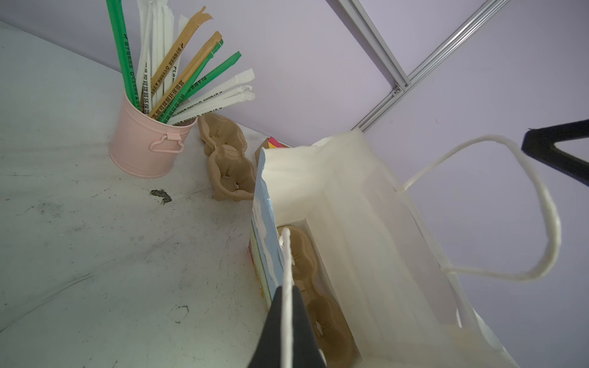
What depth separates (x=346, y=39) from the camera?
0.547m

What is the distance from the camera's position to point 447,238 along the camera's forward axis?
22.84 inches

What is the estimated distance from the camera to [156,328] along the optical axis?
0.246m

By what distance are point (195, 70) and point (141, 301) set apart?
0.297 m

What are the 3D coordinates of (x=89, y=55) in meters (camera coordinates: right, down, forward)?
(-0.402, -0.237, 0.416)

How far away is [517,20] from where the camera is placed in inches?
21.61

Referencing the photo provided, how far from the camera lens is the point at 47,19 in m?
0.364

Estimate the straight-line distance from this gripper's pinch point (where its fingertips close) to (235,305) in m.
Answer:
0.273

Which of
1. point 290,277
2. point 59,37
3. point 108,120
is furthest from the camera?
point 59,37

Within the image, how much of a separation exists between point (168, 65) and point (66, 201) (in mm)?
210

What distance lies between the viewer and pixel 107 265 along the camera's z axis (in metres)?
0.250

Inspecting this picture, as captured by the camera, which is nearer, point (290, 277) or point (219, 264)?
point (290, 277)

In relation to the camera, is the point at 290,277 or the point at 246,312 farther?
the point at 246,312

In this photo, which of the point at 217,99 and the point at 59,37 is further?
the point at 59,37

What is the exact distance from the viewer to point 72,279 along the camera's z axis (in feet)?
0.737

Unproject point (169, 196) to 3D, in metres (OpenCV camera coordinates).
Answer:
(-0.202, 0.023, 0.348)

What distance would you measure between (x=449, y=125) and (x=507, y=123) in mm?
123

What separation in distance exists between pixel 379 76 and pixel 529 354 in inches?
29.17

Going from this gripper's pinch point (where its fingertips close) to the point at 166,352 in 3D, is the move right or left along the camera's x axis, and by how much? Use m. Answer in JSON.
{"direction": "left", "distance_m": 0.142}

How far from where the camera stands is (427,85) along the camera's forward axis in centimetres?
68.4

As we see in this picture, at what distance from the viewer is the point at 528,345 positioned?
45.1cm

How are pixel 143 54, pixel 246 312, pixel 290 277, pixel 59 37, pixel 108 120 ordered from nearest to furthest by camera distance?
pixel 290 277
pixel 143 54
pixel 246 312
pixel 108 120
pixel 59 37

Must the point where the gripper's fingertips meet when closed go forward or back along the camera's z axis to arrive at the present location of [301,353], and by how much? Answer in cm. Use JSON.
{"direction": "back", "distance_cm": 3.4}

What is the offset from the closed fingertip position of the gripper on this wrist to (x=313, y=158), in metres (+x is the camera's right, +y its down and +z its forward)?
(0.027, -0.074, 0.130)

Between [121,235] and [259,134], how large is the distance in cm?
45.4

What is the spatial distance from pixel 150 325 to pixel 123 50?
30.0cm

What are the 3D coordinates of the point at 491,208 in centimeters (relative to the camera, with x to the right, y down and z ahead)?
(51.7, 6.5, 52.8)
